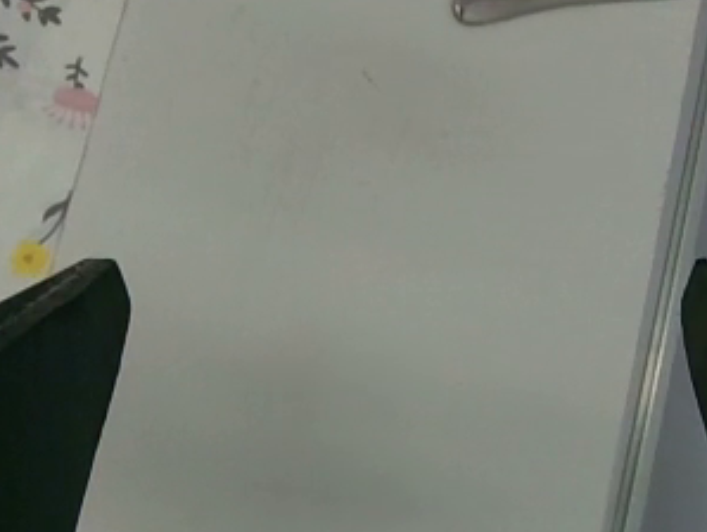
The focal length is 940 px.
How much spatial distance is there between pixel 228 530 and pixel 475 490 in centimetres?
11.8

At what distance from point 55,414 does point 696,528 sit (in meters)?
0.45

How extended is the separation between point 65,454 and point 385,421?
1.023 feet

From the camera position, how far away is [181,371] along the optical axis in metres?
0.40

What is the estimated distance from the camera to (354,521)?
0.43 meters

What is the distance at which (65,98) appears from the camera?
37.8 centimetres

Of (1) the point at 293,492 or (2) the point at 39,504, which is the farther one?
(1) the point at 293,492

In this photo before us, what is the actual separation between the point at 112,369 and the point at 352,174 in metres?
0.28

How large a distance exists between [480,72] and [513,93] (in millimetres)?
21

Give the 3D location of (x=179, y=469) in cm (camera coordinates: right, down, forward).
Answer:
(-7.1, 8.2, 40.1)

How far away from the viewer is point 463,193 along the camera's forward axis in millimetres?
445

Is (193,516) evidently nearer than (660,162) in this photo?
Yes

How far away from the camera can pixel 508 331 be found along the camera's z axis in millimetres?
457

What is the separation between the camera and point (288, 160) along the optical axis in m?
0.41

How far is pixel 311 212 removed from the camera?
41.8cm

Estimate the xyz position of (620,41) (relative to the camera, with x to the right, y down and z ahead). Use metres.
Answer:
(0.141, -0.118, 0.478)

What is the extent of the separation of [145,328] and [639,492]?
0.28m

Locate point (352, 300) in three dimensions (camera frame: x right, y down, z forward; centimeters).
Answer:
(0.0, 1.5, 42.6)

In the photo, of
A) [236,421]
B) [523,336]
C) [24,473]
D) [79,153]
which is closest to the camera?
[24,473]

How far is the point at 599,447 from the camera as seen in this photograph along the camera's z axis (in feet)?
1.57

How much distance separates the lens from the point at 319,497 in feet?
1.39

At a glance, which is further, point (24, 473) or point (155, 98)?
point (155, 98)

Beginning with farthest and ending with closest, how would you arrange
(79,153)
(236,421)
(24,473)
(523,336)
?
(523,336) → (236,421) → (79,153) → (24,473)
